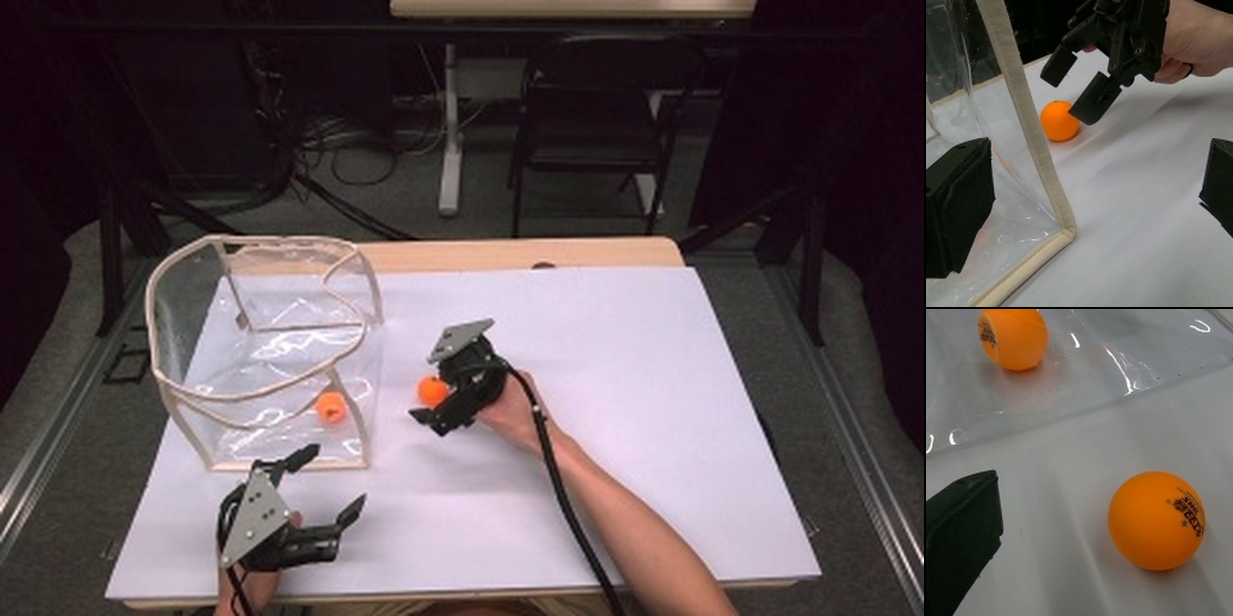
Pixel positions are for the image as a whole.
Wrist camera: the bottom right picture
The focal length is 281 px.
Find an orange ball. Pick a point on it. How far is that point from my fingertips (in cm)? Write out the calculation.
Where the fingertips would meet: pixel (1134, 484), depth ≈ 11.2 cm
Orange ball: pixel (1156, 519), depth ≈ 9.8 cm
Ahead = object depth - fingertip depth = 9.8 - 11.2 = -1.4 cm
Right of the fingertips ≈ 0.7 cm
Down from the fingertips ≈ 1.1 cm
Total distance = sqrt(ahead^2 + right^2 + down^2) = sqrt((-1.4)^2 + 0.7^2 + 1.1^2) = 1.9 cm
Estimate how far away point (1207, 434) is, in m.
0.162
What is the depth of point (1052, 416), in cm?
16.4
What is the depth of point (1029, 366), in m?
0.174
